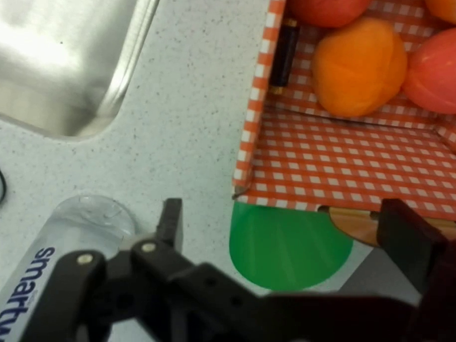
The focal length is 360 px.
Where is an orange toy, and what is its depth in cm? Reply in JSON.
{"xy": [358, 62], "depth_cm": 22.2}
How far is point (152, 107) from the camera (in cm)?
27.2
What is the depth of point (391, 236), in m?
0.148
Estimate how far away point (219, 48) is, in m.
0.253
